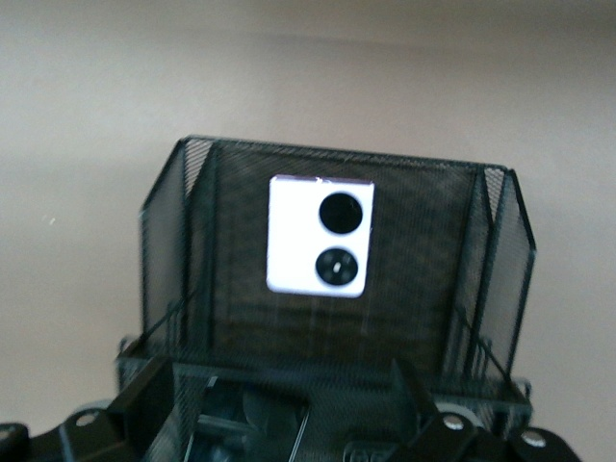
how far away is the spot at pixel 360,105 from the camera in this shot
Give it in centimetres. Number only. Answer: 32.9
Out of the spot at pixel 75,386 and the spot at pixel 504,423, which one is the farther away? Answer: spot at pixel 75,386
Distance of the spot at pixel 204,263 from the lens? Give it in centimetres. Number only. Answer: 35.7
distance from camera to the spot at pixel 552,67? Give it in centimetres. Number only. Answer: 31.3
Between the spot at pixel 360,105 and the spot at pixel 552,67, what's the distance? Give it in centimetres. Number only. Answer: 16.5
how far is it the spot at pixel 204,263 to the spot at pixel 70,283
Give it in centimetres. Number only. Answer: 15.2
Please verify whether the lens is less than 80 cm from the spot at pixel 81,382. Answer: Yes
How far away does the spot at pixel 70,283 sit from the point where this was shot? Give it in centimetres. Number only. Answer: 38.4
